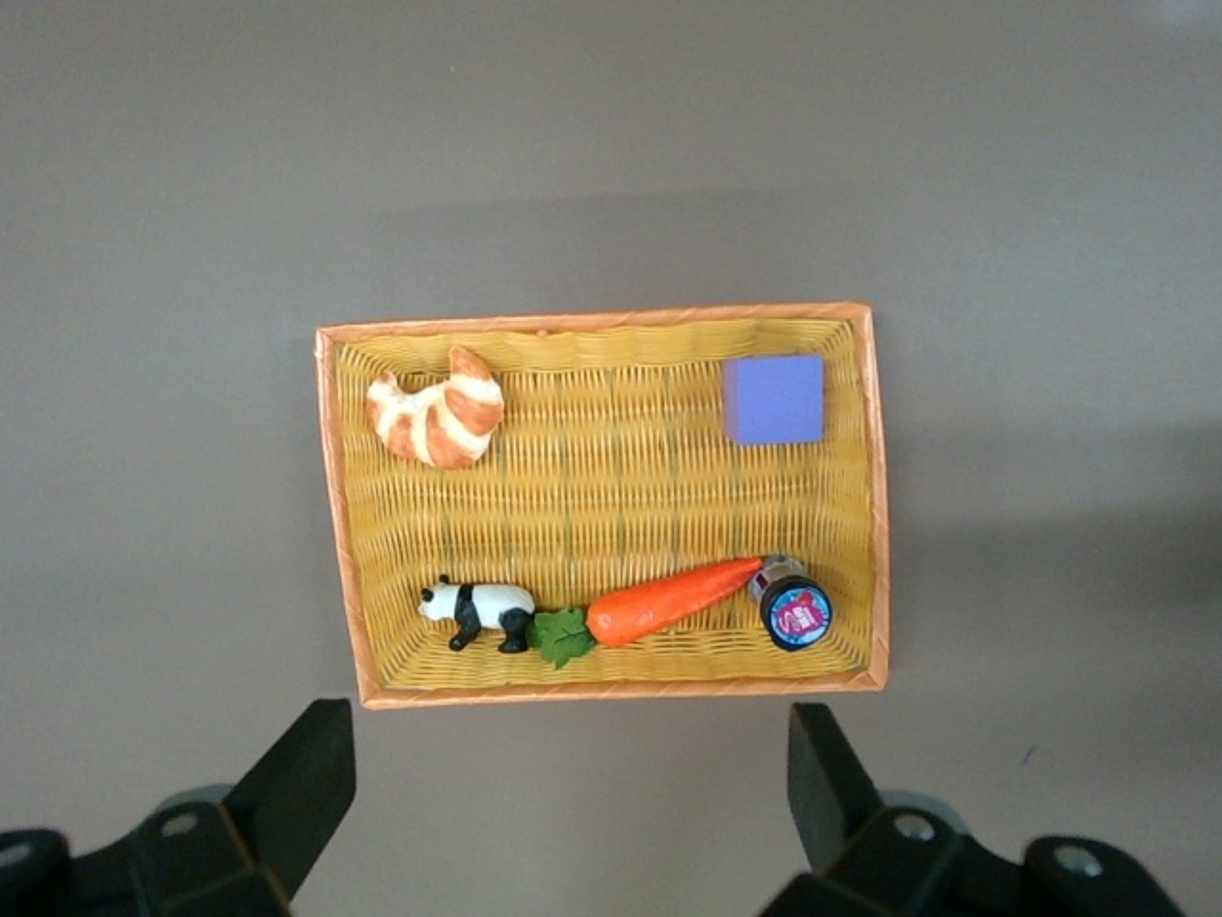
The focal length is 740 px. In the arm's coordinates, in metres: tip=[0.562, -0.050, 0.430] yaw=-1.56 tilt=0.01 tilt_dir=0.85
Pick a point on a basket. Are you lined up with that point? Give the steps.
Basket: at (608, 486)
Going straight down, the gripper lands at: (611, 502)
Gap right in the image ≈ -0.003 m
Gap up in the image ≈ 0.013 m
Image right, in the arm's axes = (cos(yaw), sin(yaw)) = (cos(-1.56), sin(-1.56)) = (0.011, -1.000)
Image up, in the arm's axes = (-sin(yaw), cos(yaw)) = (1.000, 0.011)
Move = gap right * image right + gap up * image up = -0.003 * (0.011, -1.000) + 0.013 * (1.000, 0.011) = (0.013, 0.003) m
Target = tip + move = (0.562, -0.050) + (0.013, 0.003) = (0.575, -0.047) m
Length of the move = sqrt(0.013^2 + 0.003^2) = 0.013 m
Lined up (within 0.02 m)? 0.013 < 0.02, so yes
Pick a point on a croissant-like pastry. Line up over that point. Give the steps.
Croissant-like pastry: at (443, 425)
Going straight down, the gripper lands at: (611, 502)
Gap right in the image ≈ -0.119 m
Gap up in the image ≈ 0.065 m
Image right, in the arm's axes = (cos(yaw), sin(yaw)) = (cos(-1.56), sin(-1.56)) = (0.011, -1.000)
Image up, in the arm's axes = (-sin(yaw), cos(yaw)) = (1.000, 0.011)
Move = gap right * image right + gap up * image up = -0.119 * (0.011, -1.000) + 0.065 * (1.000, 0.011) = (0.064, 0.120) m
Target = tip + move = (0.562, -0.050) + (0.064, 0.120) = (0.626, 0.070) m
Length of the move = sqrt(0.064^2 + 0.120^2) = 0.136 m
Already lined up (within 0.02 m)? 0.136 >= 0.02, so no
